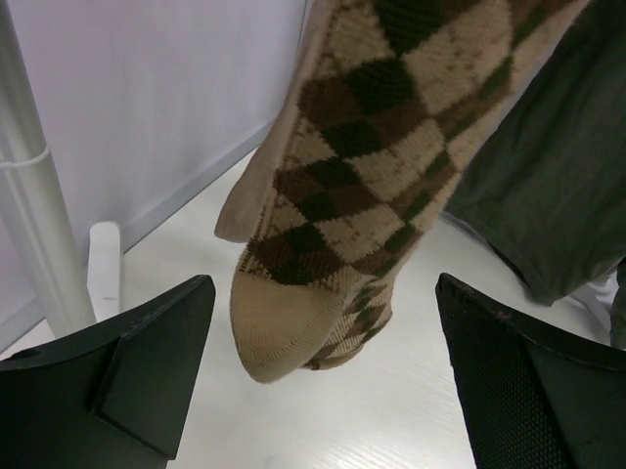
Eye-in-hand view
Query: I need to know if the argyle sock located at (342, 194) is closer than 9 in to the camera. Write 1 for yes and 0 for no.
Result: 1
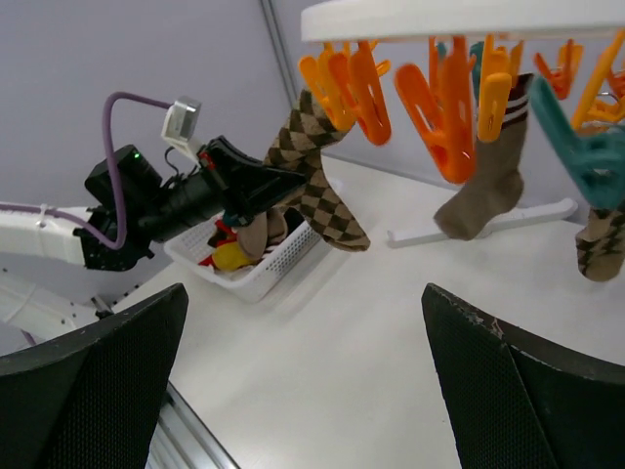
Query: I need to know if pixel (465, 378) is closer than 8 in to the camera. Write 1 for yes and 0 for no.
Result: 1
